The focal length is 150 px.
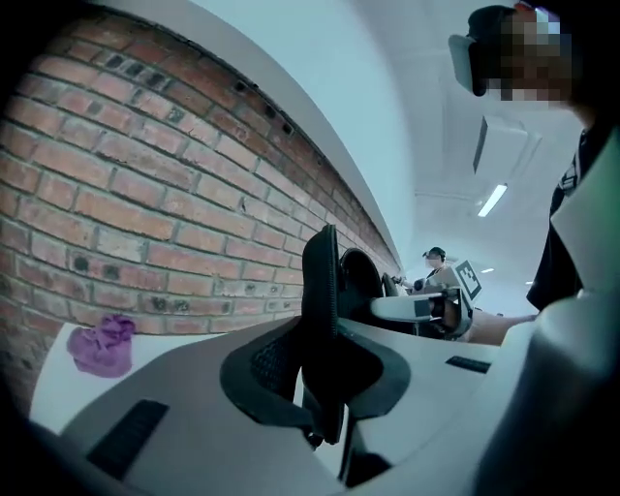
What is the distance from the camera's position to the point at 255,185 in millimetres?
362

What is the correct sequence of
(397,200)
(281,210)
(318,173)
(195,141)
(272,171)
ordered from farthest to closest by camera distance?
(397,200), (318,173), (281,210), (272,171), (195,141)

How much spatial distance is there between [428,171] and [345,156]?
252.1 centimetres

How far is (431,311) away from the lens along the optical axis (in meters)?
0.122

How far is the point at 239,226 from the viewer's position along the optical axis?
35.5cm

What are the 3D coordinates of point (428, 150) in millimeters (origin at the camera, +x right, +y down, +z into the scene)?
(1675, -1363, 1499)

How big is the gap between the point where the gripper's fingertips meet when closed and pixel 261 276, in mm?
364

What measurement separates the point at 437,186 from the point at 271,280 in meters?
3.149

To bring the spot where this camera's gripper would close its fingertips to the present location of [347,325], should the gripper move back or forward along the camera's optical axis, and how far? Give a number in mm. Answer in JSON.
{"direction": "back", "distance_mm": 20}

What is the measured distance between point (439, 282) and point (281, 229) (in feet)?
1.366

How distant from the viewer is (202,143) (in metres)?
0.240

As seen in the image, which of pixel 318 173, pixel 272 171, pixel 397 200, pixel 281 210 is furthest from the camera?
pixel 397 200

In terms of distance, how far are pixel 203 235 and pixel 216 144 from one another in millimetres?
214

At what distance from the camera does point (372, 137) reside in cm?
50.8

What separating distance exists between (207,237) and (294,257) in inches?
11.80

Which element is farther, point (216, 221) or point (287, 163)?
point (287, 163)

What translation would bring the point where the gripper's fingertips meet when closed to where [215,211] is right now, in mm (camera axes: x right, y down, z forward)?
(-227, -136, 193)

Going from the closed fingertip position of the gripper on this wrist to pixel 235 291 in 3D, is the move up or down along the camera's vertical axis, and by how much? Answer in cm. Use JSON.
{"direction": "down", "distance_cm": 7.0}

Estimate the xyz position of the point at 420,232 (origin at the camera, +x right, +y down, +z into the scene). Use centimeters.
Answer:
(278.1, -35.6, 314.3)

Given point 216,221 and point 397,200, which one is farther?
point 397,200

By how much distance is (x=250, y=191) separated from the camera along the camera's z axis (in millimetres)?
356

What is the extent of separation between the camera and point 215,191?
0.956 feet

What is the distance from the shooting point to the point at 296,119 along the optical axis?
13.25 inches

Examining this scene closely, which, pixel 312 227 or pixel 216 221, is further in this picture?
pixel 312 227

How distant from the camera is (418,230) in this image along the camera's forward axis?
3.157 metres

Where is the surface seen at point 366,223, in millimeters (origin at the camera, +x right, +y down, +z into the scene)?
(402, -169, 987)

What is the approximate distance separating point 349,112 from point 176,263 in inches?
24.84
